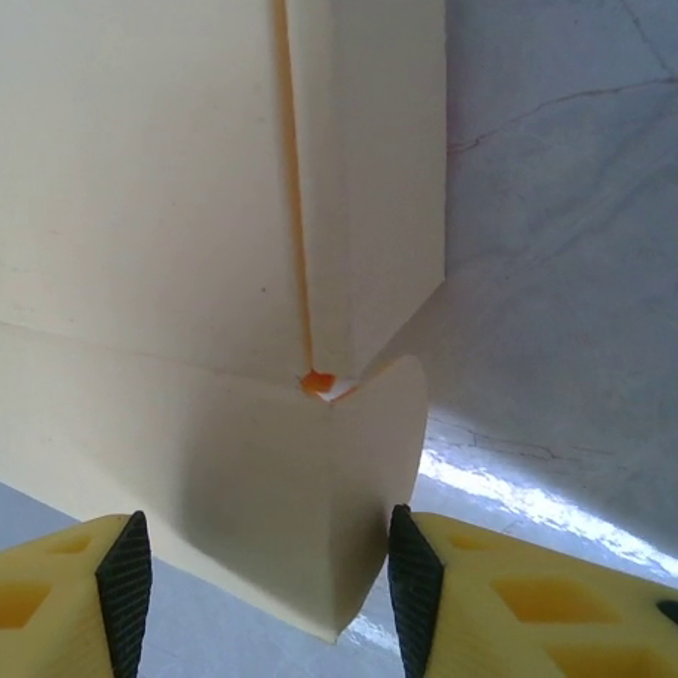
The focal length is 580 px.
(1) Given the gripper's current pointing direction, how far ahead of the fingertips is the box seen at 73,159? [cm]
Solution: Estimated 2.2 cm.
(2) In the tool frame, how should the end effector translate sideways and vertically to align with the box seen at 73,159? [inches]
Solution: Move the gripper 1.2 in to the left and 2.2 in up.
